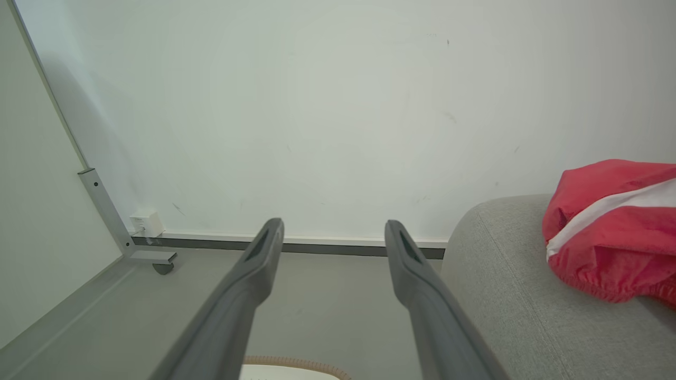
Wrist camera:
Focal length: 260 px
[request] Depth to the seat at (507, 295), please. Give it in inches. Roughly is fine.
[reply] Roughly 12 in
